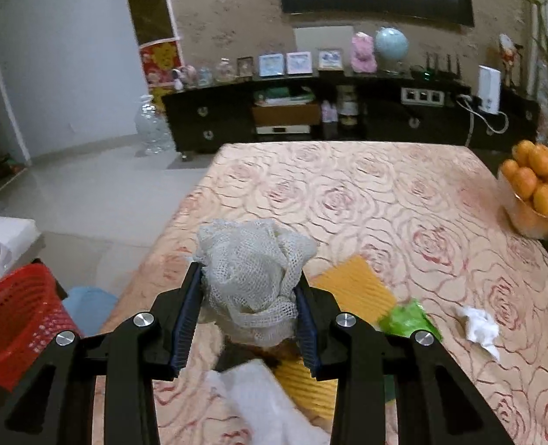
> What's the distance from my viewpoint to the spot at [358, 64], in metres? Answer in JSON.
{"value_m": 1.108}
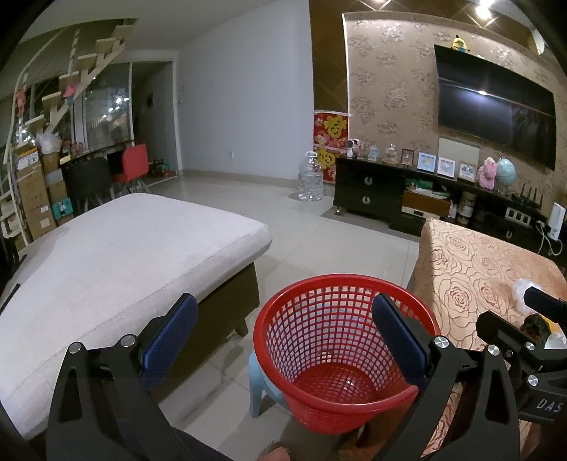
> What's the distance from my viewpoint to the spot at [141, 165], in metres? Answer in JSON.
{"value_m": 1.810}
